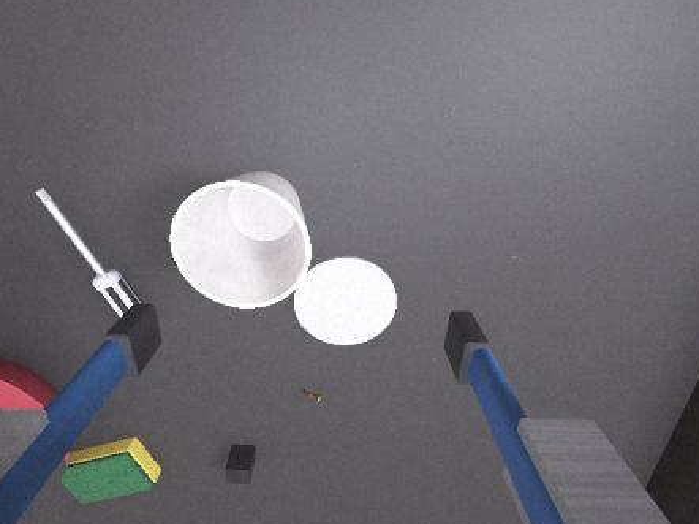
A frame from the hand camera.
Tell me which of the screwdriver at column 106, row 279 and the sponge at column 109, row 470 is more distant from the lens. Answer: The sponge, it's more distant.
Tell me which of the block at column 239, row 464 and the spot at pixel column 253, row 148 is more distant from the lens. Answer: The block at column 239, row 464, it's more distant.
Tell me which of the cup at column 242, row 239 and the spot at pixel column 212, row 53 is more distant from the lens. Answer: The cup at column 242, row 239, it's more distant.
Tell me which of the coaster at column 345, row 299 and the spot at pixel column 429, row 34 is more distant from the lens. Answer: The coaster at column 345, row 299, it's more distant.
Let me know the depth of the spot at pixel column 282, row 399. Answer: I'd say 42.3 centimetres.
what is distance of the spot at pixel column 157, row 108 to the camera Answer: Approximately 28.3 centimetres.
